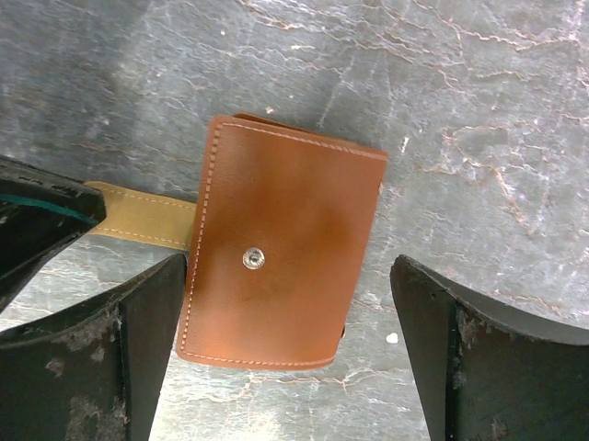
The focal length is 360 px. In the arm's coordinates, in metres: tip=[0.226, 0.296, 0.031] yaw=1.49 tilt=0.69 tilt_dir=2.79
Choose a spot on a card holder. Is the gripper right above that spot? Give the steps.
Card holder: pixel (289, 195)
Spot straight below the gripper: (287, 264)
Gap right in the image ≈ 0.001 m
Gap up in the image ≈ 0.029 m
Image right, in the arm's axes = (cos(yaw), sin(yaw)) = (cos(1.49), sin(1.49)) = (0.081, 0.997)
Image up, in the arm's axes = (-sin(yaw), cos(yaw)) = (-0.997, 0.081)
Move = gap right · image right + gap up · image up = 0.001 · (0.081, 0.997) + 0.029 · (-0.997, 0.081) = (-0.029, 0.003) m
Target = tip + move = (0.226, 0.296) + (-0.029, 0.003) = (0.197, 0.299) m
Length of the move = √((-0.029)² + 0.003²) = 0.029 m
Lined up (within 0.02 m)? 0.029 ≥ 0.02, so no
